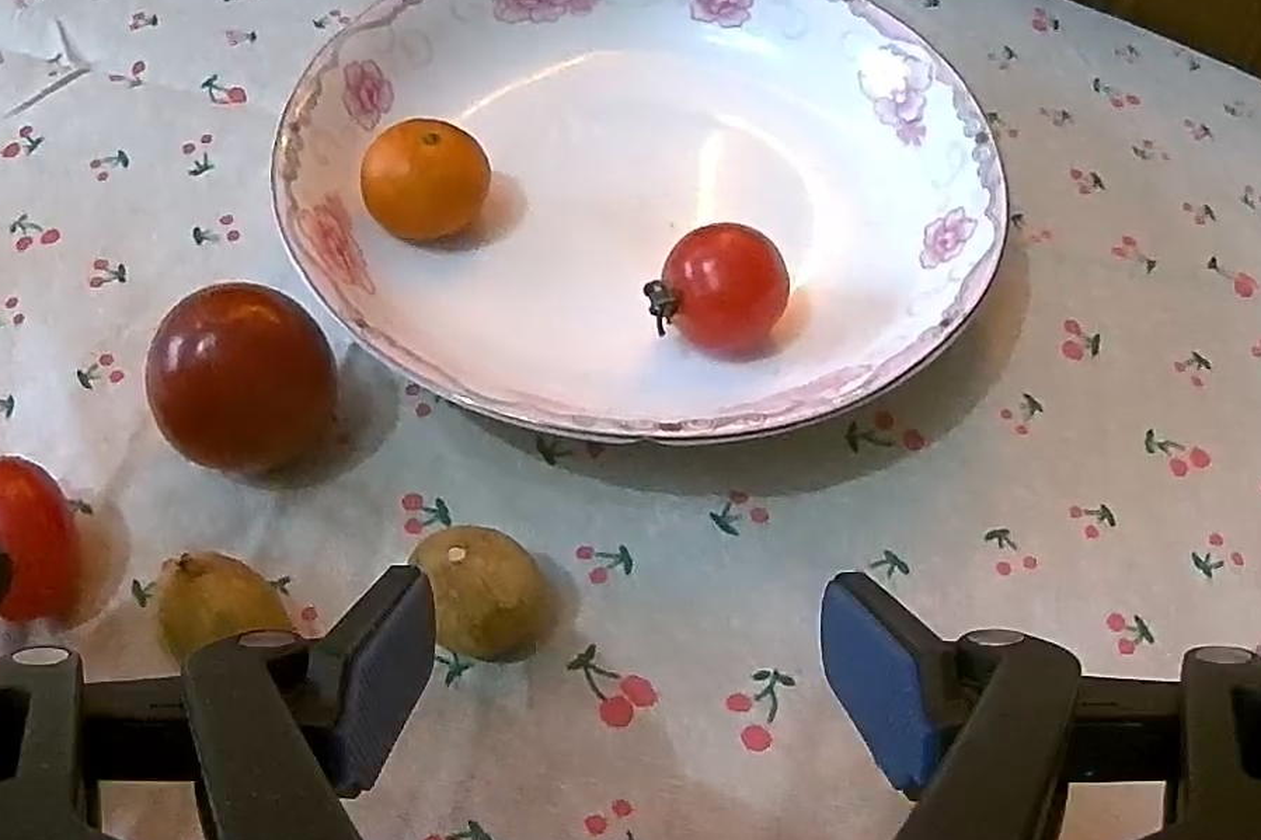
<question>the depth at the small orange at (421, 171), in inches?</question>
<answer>9.4 inches</answer>
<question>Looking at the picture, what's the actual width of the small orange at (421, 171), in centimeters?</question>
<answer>3.1 centimeters</answer>
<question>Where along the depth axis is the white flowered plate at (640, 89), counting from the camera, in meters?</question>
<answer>0.295 meters</answer>
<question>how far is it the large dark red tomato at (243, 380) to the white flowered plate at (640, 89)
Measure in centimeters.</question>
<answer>14.9 centimeters</answer>
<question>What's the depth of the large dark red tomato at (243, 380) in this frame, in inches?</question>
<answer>7.8 inches</answer>
